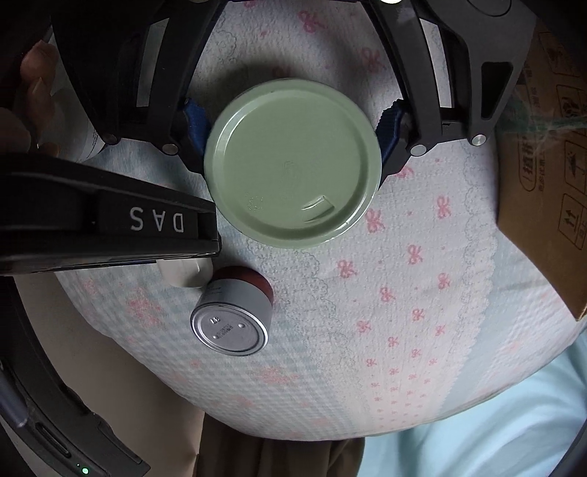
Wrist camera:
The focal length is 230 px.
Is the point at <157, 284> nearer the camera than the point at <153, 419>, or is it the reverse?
point at <157, 284>

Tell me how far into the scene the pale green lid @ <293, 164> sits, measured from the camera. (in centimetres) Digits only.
8.1

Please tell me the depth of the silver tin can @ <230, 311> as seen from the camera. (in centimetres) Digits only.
12.5

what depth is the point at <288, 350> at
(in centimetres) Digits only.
19.6

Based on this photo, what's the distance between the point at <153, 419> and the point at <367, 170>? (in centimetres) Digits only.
69.6

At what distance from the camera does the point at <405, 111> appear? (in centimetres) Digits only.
6.0

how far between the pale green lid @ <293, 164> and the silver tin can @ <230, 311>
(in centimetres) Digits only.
8.9

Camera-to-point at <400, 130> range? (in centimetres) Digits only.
6.7

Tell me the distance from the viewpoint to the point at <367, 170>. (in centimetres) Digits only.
7.9

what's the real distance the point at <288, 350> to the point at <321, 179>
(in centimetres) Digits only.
16.5

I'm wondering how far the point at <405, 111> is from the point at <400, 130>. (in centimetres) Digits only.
0.8

